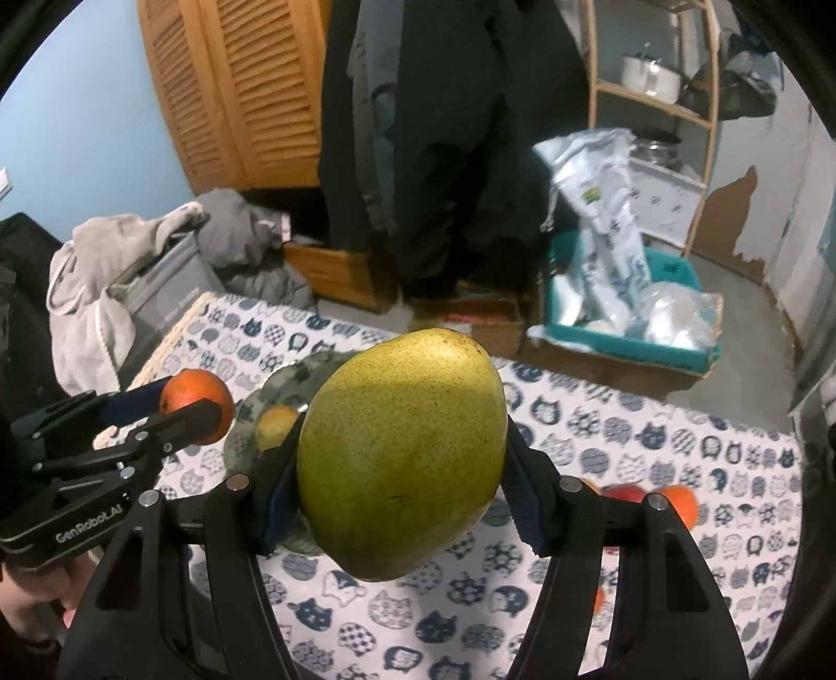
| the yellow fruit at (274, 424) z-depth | 32.5 centimeters |
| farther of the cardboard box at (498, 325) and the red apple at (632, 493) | The cardboard box |
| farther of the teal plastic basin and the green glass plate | The teal plastic basin |
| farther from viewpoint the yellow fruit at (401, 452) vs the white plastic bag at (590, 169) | The white plastic bag |
